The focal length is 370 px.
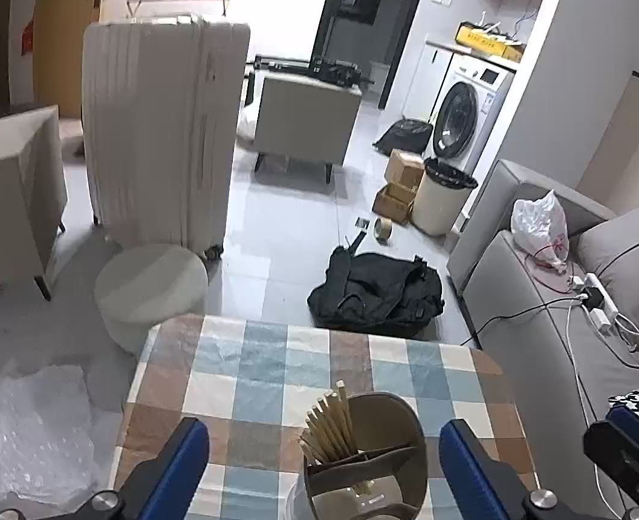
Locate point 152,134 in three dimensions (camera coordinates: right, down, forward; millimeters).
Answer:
(-370, -298, 754)

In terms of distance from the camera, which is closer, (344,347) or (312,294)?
(344,347)

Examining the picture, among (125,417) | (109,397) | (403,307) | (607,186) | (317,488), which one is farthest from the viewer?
(607,186)

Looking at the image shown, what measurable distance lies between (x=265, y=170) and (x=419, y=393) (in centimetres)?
147.7

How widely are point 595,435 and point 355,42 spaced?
526.2cm

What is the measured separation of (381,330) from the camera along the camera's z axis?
38.18 inches

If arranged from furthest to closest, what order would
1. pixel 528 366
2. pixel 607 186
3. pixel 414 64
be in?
pixel 414 64
pixel 607 186
pixel 528 366

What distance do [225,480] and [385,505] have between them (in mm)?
186

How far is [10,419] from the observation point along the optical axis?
566 millimetres

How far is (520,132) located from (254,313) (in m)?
1.348

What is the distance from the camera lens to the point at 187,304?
2.534 ft

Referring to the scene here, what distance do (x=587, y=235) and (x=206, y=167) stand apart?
1.171 meters

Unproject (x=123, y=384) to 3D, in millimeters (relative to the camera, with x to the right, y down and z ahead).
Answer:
(-458, 270, 744)

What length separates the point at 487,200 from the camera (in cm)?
113.9

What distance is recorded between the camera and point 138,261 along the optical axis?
32.68 inches

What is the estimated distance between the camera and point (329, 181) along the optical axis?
5.960 ft

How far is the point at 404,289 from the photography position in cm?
110.8

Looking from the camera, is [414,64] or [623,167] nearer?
[623,167]

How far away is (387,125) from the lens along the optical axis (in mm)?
3047

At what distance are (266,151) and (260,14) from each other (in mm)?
1332

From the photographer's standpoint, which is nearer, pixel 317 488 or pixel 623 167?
pixel 317 488

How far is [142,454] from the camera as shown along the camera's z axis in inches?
13.63

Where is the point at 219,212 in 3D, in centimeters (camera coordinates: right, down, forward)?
(-28.6, -14.3, 104.5)
